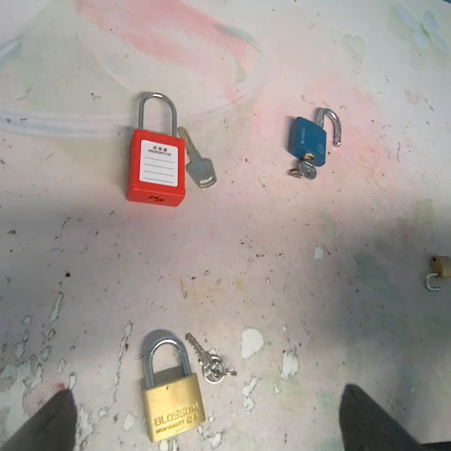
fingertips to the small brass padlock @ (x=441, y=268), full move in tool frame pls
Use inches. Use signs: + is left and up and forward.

(-9.7, -3.8, 8.0)

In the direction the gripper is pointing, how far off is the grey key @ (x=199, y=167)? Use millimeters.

187

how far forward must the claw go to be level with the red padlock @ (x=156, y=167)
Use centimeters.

15.2

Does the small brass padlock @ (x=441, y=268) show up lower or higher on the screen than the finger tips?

Higher

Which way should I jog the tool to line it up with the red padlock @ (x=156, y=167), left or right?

left

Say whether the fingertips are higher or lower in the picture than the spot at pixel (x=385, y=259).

Lower

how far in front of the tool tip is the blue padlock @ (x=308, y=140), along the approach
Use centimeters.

23.4

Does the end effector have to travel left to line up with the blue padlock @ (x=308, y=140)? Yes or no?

No

